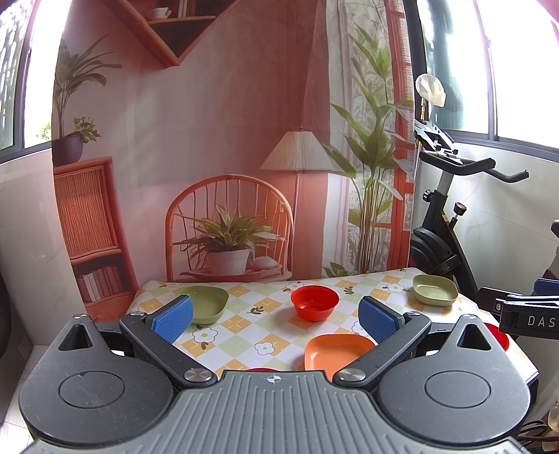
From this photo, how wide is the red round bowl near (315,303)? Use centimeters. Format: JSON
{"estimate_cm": 11.2}
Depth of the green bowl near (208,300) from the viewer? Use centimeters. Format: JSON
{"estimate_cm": 68.5}
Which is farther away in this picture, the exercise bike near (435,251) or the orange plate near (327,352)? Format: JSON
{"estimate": "exercise bike"}
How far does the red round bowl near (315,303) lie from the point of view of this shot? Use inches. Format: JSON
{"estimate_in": 26.1}
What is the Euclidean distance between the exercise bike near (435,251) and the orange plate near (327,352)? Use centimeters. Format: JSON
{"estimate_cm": 76.3}
